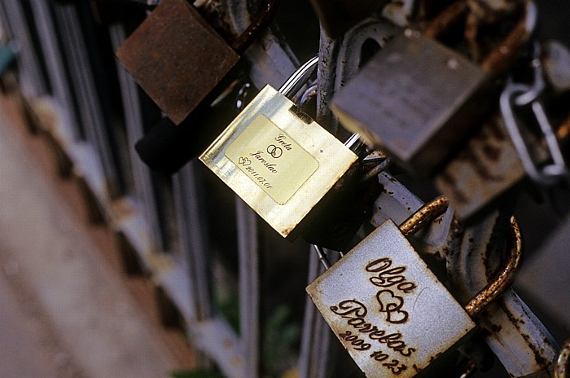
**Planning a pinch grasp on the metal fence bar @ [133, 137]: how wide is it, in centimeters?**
1.3 centimetres

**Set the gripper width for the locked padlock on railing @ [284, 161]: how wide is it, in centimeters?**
4.7 centimetres

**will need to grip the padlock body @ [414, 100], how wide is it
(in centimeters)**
5.3 centimetres

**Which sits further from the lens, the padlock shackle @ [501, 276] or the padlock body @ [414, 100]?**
the padlock shackle

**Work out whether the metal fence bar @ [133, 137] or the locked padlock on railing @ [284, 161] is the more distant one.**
the metal fence bar

